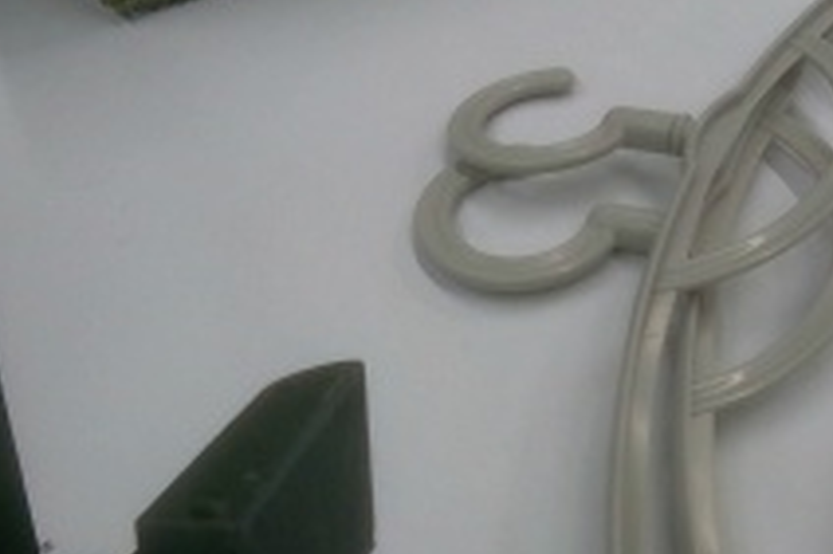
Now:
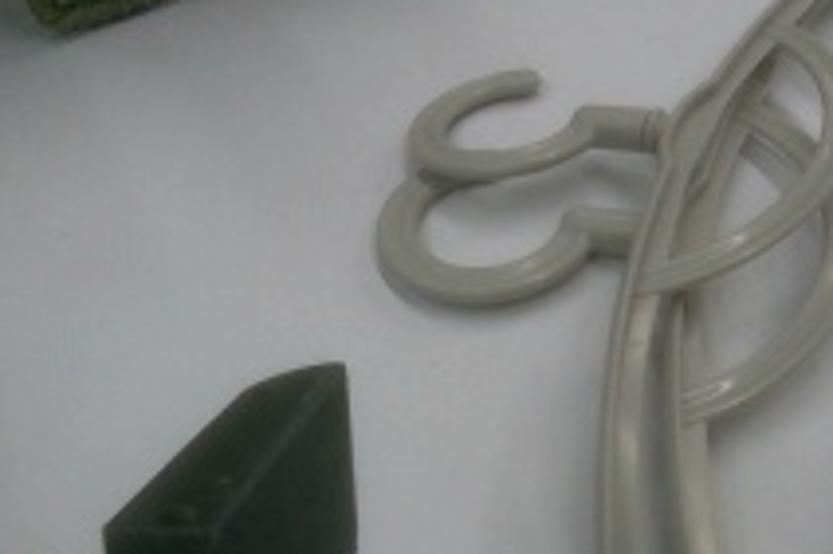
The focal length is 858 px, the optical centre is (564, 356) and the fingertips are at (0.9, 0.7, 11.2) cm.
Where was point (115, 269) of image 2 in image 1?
[170, 247]
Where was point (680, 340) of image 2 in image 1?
[694, 335]
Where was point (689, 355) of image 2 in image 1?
[702, 349]
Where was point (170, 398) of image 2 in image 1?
[219, 373]
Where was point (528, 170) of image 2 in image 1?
[560, 167]
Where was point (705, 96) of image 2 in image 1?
[731, 103]
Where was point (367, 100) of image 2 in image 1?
[409, 91]
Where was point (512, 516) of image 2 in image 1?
[530, 492]
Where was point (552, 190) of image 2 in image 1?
[581, 186]
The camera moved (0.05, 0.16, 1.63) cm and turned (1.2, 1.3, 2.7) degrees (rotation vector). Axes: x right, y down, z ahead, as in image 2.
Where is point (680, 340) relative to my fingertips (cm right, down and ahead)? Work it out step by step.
Same point in image 1: (694, 335)
Lens distortion: small
Corrected for the turn = (694, 335) rotated by (-1.2, -1.3, -2.7) degrees = (673, 347)
Disparity in x = 673 - 680 = -7 px, too small to triangulate
Depth by eye: about 21.2 cm
Right of the camera = (x - centre x) * depth / focal length = (680 - 564) * 21.2 / 858 = 2.9 cm
Down from the camera = (y - centre y) * depth / focal length = (340 - 356) * 21.2 / 858 = -0.4 cm
Offset = (right, down, depth) - fingertips = (2.9, -0.4, 21.2) - (0.9, 0.7, 11.2) = (2.0, -1.1, 10.0) cm
Would the fingertips close on that exact spot? no
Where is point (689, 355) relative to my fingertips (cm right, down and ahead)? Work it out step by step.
Same point in image 1: (702, 349)
Lens distortion: small
Corrected for the turn = (702, 349) rotated by (-1.2, -1.3, -2.7) degrees = (682, 361)
Disparity in x = 682 - 689 = -7 px, too small to triangulate
Depth by eye: about 21.3 cm
Right of the camera = (x - centre x) * depth / focal length = (689 - 564) * 21.3 / 858 = 3.1 cm
Down from the camera = (y - centre y) * depth / focal length = (355 - 356) * 21.3 / 858 = 0.0 cm
Offset = (right, down, depth) - fingertips = (3.1, 0.0, 21.3) - (0.9, 0.7, 11.2) = (2.2, -0.7, 10.1) cm
Would the fingertips close on that exact spot? no
